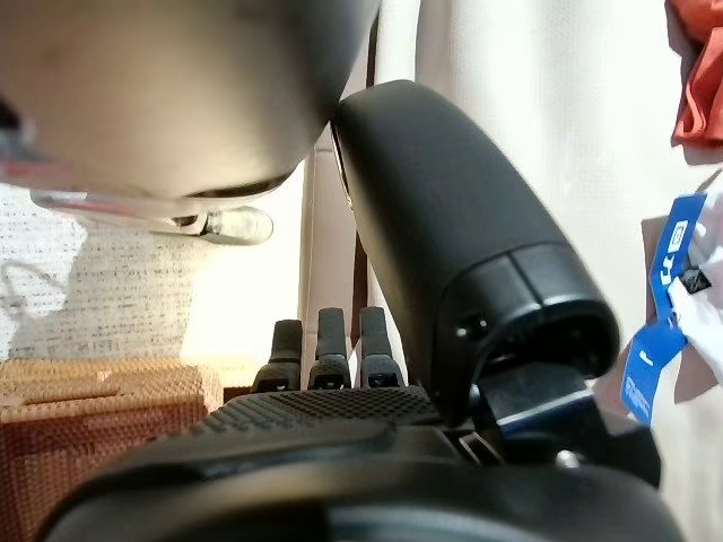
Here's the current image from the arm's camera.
- distance camera to point column 565, row 209: 29 cm
- distance camera to point column 651, row 359: 30 cm
- distance camera to point column 691, row 248: 29 cm
- distance camera to point column 507, row 142: 30 cm
